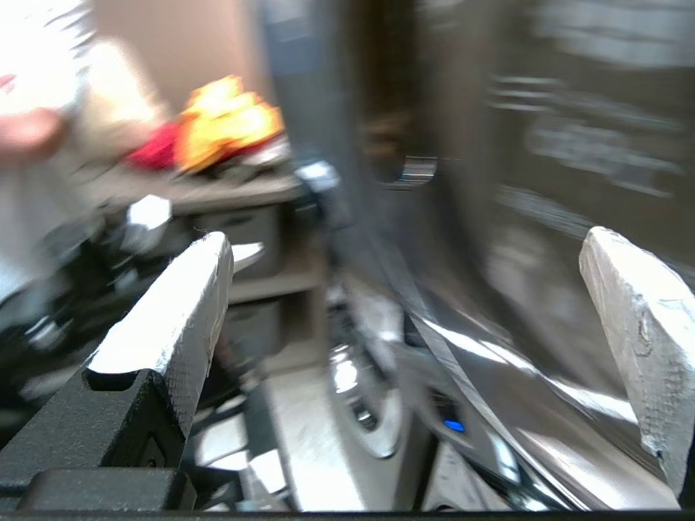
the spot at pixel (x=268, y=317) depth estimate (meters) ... 1.81
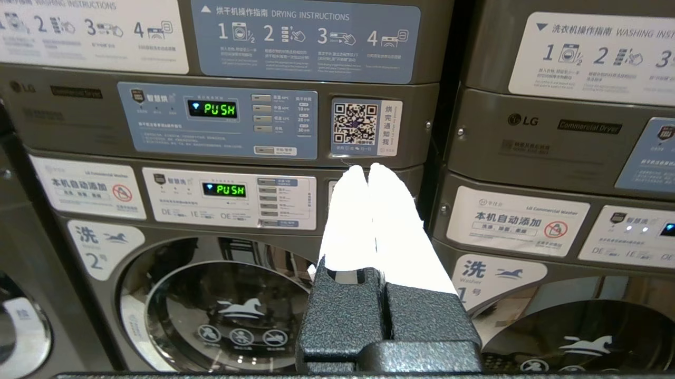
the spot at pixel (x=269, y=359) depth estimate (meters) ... 0.79
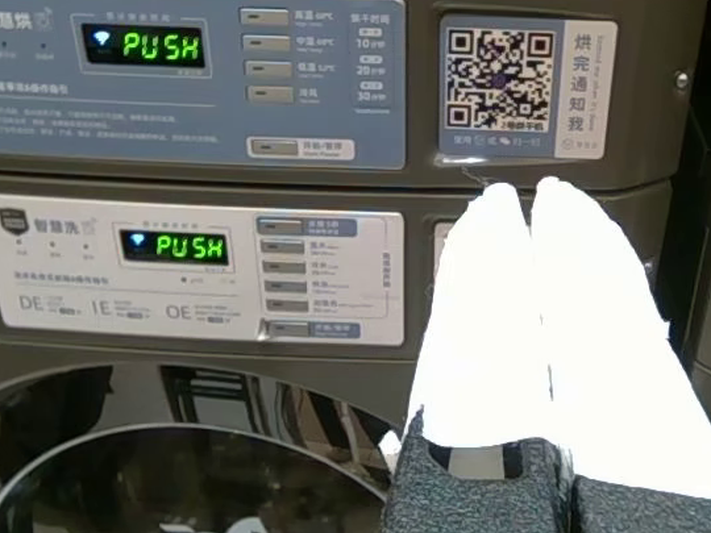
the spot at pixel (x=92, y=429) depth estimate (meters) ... 0.69
